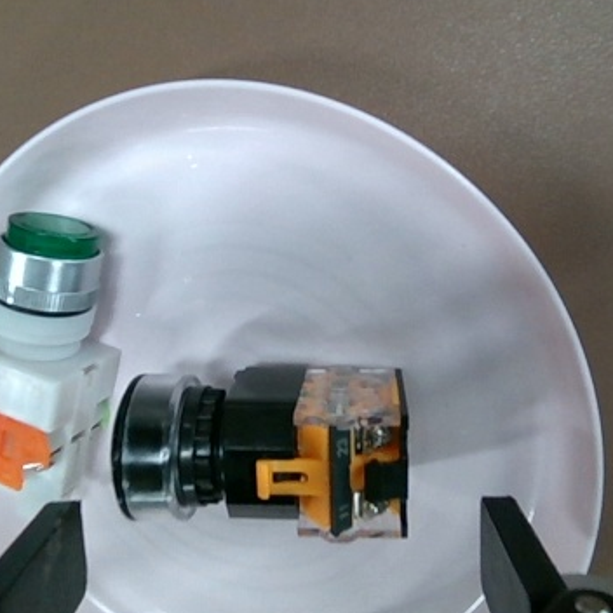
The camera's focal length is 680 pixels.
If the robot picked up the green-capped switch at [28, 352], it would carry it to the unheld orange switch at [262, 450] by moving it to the right in the frame.
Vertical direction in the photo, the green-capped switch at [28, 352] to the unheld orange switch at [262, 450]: down.
